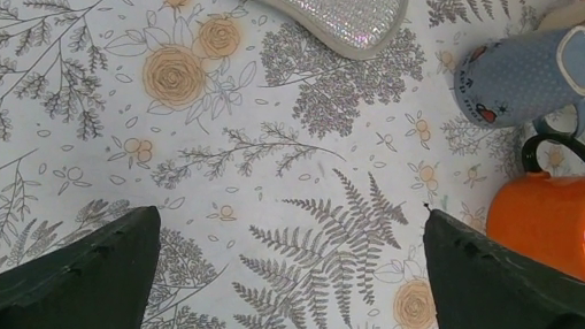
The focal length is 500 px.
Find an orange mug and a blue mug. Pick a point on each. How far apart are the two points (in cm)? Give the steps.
Orange mug: pixel (575, 221), depth ≈ 32.2 cm
Blue mug: pixel (535, 74), depth ≈ 32.9 cm
Difference in the image plane ≈ 10.0 cm
Depth difference = 32.9 - 32.2 = 0.7 cm
Straight-line distance = sqrt(difference in the image plane^2 + depth difference^2) = sqrt(10.0^2 + 0.7^2) = 10.0 cm
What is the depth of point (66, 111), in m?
0.293
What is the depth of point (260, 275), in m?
0.326
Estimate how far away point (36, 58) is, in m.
0.290
